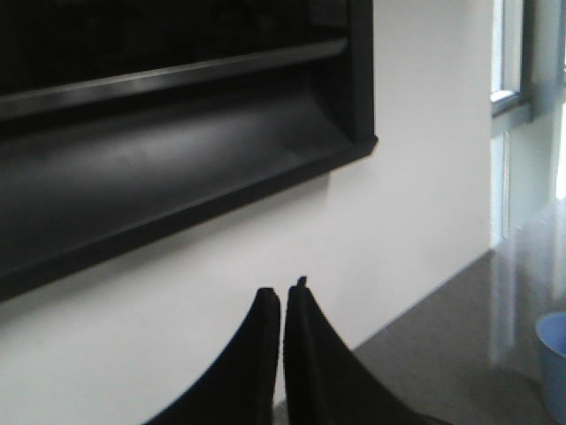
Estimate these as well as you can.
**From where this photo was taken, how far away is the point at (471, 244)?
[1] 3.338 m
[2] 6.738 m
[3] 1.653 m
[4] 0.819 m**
4

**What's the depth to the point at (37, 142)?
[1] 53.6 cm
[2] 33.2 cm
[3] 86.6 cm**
2

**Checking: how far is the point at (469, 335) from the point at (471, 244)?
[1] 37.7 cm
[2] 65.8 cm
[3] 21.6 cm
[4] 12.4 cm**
3

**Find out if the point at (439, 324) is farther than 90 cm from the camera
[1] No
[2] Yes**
1

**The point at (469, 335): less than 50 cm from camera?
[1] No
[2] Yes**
1

